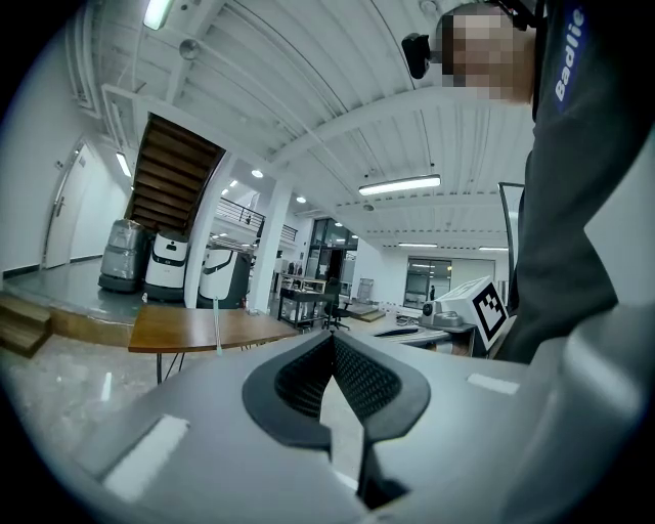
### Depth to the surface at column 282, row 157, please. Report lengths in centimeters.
189.4 cm

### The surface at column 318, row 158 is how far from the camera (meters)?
2.069 m

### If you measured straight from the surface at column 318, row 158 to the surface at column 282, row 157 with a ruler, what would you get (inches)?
20.7 in

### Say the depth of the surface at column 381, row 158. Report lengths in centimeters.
185.9 cm

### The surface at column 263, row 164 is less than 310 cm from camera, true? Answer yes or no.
yes

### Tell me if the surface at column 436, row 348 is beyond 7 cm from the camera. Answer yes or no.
yes

